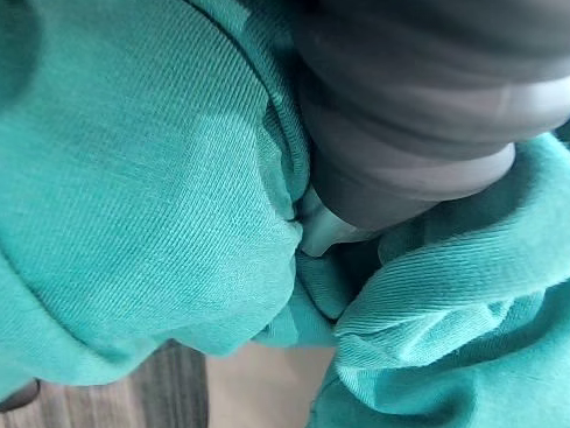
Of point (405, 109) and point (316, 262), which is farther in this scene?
point (316, 262)

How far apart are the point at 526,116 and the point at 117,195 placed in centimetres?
7.1

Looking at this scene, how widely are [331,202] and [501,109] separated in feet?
0.11

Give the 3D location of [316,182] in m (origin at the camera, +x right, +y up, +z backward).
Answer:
(0.006, 0.006, -0.070)

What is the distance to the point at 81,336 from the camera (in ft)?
0.21

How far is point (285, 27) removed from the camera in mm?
61

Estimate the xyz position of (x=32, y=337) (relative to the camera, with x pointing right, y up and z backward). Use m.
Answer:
(-0.044, -0.021, -0.060)

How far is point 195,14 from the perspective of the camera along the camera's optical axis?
5.6 cm

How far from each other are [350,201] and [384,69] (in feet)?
0.08

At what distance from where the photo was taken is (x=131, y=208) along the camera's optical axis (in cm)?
5.5

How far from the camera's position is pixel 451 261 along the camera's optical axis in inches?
2.53

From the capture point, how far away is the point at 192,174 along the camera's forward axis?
56 millimetres

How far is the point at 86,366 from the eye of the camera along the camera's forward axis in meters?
0.07

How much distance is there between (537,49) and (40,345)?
95mm

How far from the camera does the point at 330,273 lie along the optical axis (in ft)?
0.31

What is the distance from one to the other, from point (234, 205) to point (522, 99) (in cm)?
5.3

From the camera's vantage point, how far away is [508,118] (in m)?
0.06

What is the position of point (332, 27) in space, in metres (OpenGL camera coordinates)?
(0.008, 0.032, -0.061)

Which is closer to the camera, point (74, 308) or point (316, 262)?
point (74, 308)

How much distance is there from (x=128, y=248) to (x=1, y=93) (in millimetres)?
33

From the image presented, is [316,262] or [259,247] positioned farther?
[316,262]
